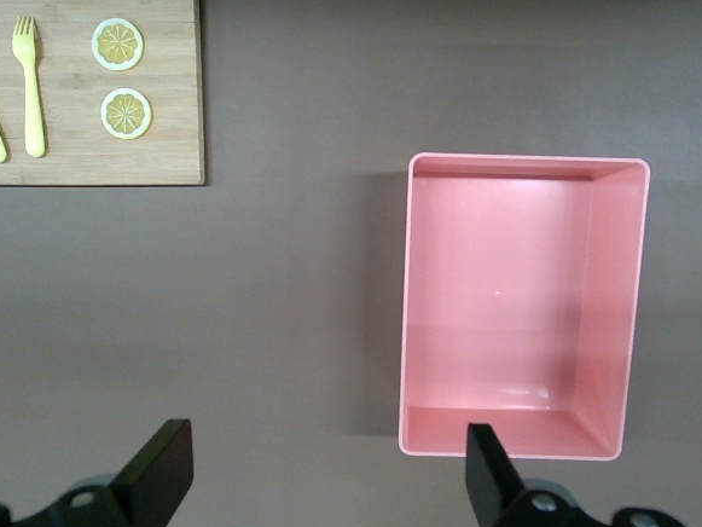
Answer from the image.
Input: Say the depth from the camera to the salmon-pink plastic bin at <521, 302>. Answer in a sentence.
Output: I'd estimate 0.577 m.
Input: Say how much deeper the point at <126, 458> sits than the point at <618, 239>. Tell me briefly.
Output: Roughly 0.124 m.
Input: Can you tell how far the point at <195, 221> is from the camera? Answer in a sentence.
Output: It's 0.584 m away.
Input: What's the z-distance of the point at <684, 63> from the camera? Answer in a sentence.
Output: It's about 0.531 m away.
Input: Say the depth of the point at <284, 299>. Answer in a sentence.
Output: I'd say 0.591 m.
